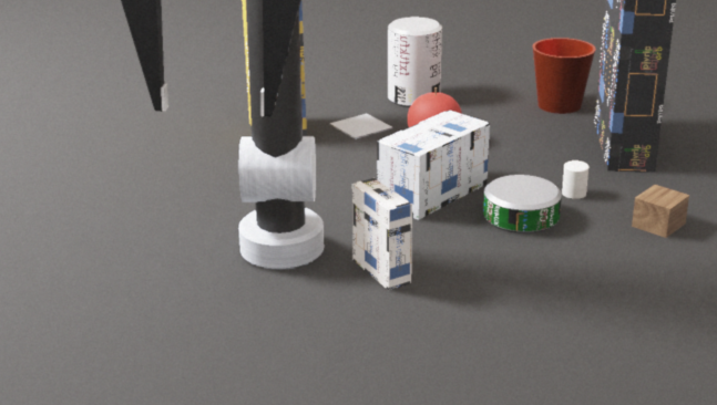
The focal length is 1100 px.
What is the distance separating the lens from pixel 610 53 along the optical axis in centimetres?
135.8

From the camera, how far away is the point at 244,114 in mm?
1527

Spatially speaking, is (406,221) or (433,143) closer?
(406,221)

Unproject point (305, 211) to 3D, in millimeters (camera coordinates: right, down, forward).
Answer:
(-57, 10, 1178)

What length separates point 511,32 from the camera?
1847 mm

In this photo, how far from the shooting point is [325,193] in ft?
4.264

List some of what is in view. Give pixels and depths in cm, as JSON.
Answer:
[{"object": "can", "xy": [522, 204], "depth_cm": 118.9}, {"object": "tile", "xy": [360, 126], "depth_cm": 147.7}, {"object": "block", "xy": [661, 210], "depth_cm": 118.3}]

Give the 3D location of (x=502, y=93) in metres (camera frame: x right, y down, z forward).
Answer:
(0.208, -0.157, 1.590)

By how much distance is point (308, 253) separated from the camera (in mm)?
1138

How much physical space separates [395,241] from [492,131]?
0.434 meters

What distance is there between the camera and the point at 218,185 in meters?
1.322

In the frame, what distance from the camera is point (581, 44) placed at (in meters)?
1.531

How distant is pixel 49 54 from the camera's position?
1765mm

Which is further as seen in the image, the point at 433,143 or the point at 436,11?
the point at 436,11

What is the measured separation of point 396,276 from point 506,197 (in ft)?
0.603

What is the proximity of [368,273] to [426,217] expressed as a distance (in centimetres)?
14.2

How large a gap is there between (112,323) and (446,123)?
1.499ft

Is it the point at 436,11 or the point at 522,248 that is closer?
the point at 522,248
